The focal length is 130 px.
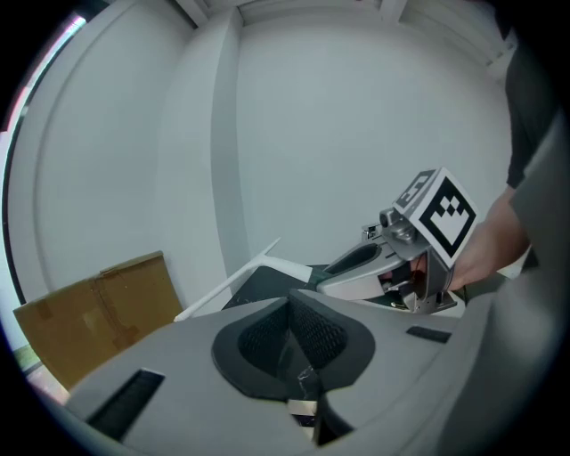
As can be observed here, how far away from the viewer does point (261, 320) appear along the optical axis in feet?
0.228

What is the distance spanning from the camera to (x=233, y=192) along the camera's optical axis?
0.537 m

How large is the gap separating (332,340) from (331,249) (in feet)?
1.856

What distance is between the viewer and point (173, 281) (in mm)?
505

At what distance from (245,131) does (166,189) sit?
0.437 metres

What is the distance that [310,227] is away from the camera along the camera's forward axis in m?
0.589

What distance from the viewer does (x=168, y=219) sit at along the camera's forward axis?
459 mm

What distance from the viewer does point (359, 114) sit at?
0.458 m

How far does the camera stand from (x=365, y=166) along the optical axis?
506 millimetres

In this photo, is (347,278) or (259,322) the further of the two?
(347,278)

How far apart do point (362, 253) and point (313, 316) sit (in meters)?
0.138

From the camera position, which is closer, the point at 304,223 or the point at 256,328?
the point at 256,328

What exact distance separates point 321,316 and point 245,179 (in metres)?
0.626

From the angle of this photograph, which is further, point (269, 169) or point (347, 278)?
point (269, 169)

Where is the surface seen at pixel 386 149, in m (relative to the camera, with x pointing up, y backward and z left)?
(0.354, -0.472, -0.456)

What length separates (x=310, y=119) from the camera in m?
0.499

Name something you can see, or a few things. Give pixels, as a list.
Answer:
- squeegee blade (225, 284)

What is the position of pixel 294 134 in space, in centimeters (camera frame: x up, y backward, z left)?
(41.3, -52.3, -3.7)
